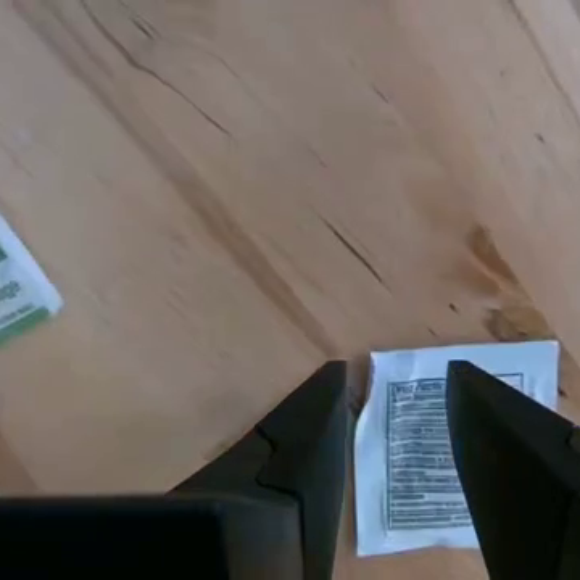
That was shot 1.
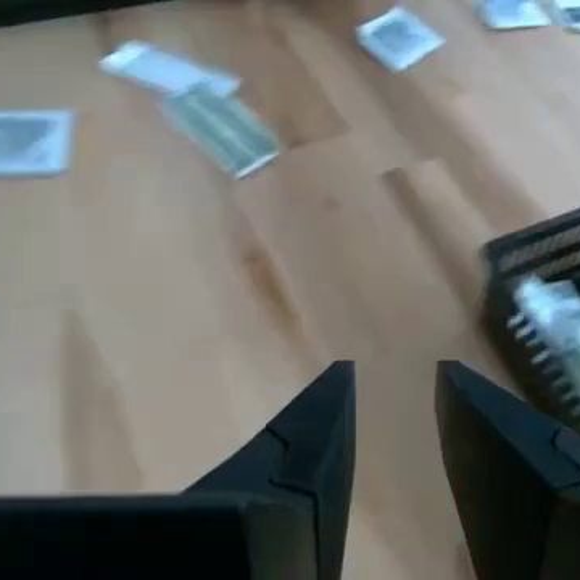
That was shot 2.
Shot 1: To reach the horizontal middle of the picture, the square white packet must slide left.
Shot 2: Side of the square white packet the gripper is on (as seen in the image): right
